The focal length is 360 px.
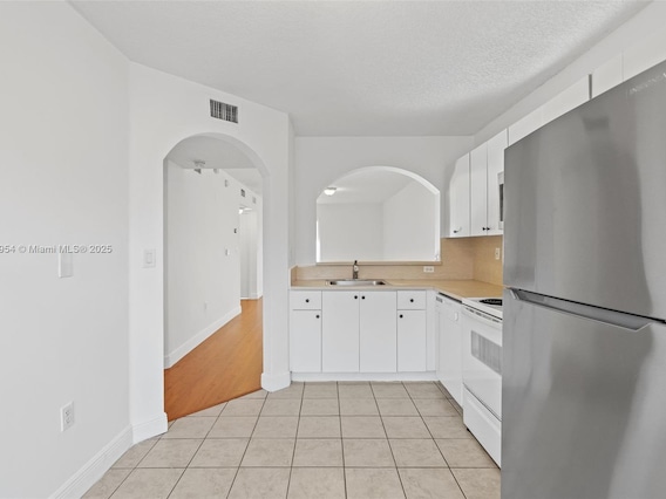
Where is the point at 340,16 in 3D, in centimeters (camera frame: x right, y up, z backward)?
(4, 123, -191)

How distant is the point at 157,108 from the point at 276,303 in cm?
179

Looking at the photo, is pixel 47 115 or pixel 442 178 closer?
pixel 47 115

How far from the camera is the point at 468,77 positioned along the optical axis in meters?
2.60

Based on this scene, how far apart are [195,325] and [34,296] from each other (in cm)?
309

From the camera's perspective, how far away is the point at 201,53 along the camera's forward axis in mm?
2264

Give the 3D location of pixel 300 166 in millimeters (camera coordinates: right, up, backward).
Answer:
(-352, 902, -3929)

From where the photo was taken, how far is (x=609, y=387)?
2.71ft

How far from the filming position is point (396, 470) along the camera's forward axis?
205 centimetres

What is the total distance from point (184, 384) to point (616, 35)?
160 inches

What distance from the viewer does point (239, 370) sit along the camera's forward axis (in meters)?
3.71

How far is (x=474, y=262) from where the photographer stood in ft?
13.0

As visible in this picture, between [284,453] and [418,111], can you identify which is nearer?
[284,453]

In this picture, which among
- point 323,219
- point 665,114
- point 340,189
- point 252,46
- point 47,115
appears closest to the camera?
point 665,114

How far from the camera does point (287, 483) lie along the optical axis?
1952 millimetres

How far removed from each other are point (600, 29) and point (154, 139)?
2766mm

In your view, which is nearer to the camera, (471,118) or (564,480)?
(564,480)

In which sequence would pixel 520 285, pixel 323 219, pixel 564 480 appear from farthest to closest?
pixel 323 219 > pixel 520 285 > pixel 564 480

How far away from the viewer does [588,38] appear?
6.76ft

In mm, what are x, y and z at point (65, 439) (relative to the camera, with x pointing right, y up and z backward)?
(-1315, -935, -1779)

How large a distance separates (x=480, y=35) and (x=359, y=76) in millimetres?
827

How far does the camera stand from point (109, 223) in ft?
6.98

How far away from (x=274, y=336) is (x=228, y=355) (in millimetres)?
1260
